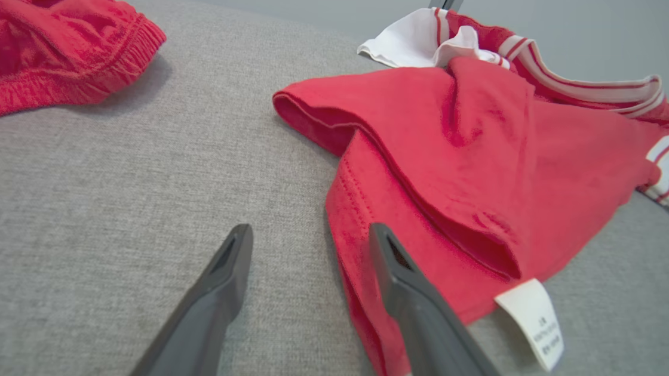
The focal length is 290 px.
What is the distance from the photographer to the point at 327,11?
548mm

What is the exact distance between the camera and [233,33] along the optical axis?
245 millimetres

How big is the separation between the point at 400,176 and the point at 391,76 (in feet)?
0.307

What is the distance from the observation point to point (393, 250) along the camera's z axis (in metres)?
0.091

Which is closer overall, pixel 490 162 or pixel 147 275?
pixel 147 275

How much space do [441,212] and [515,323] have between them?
0.057 m

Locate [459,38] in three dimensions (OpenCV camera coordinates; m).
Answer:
(0.106, -0.127, 0.255)

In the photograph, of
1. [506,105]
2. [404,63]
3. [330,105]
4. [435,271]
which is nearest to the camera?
[435,271]

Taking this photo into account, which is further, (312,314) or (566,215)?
(566,215)

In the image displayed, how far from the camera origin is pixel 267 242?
0.392 ft

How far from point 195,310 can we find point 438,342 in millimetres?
55

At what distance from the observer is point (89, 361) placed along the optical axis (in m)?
0.081

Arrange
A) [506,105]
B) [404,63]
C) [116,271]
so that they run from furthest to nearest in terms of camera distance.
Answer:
1. [404,63]
2. [506,105]
3. [116,271]

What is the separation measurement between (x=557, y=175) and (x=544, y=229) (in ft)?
0.176

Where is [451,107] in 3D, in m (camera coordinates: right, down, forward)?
(0.074, -0.051, 0.191)

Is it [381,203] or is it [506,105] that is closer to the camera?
[381,203]

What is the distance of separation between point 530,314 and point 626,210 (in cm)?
15.7

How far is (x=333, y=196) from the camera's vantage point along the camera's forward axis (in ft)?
0.415

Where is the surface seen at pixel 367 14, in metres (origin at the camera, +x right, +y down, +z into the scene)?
(0.061, -0.330, 0.560)

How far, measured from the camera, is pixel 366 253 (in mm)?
111

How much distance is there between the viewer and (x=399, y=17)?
570mm

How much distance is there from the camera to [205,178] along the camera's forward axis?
0.431 ft

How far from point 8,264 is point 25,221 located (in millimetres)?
18
